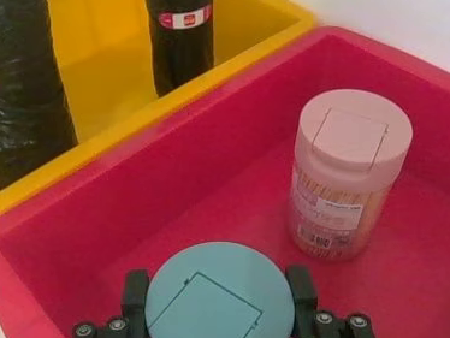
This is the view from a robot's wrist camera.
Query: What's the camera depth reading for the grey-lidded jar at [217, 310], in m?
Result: 0.144
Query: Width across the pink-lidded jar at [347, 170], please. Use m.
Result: 0.045
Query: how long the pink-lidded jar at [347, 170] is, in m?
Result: 0.087
